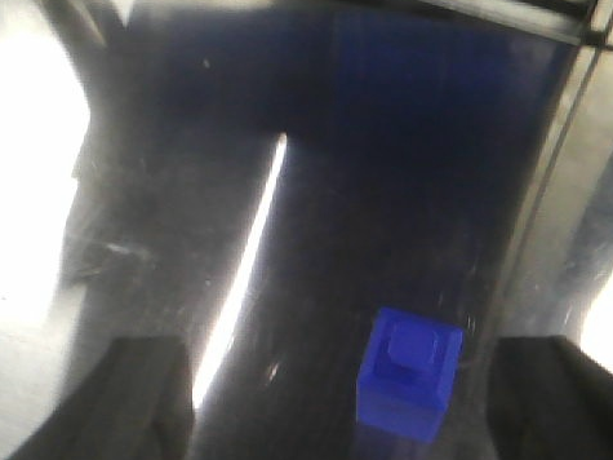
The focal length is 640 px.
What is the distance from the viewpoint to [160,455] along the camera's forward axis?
9.0 centimetres

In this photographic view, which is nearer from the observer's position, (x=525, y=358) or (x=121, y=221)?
(x=525, y=358)

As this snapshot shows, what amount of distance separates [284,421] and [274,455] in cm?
1.9

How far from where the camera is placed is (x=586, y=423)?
0.085m

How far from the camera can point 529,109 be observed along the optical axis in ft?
1.636

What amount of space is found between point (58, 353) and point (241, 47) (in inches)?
11.54

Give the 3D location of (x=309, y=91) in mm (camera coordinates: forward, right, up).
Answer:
(518, 2, 114)

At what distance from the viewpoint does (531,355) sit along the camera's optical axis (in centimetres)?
10.0

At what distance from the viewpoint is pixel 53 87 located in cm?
52.7

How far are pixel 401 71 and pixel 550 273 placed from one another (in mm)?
212

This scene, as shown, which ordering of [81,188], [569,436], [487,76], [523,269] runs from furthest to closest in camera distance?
1. [487,76]
2. [81,188]
3. [523,269]
4. [569,436]

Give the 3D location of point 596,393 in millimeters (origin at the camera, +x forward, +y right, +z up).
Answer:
(89, 40, -23)

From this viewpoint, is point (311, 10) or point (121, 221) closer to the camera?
point (121, 221)

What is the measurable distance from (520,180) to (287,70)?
0.691 ft

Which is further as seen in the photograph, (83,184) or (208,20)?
(208,20)

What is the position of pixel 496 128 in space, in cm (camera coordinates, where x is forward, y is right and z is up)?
(48.9, 14.7, 7.9)

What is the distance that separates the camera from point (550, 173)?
0.461 m

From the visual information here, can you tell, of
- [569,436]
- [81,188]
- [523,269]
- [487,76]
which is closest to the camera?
[569,436]

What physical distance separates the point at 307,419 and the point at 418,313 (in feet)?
0.313

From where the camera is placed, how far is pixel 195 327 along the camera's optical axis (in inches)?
15.82

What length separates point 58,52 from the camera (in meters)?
0.550

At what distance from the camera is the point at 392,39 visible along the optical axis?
1.803 ft

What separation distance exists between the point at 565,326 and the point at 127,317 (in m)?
0.273
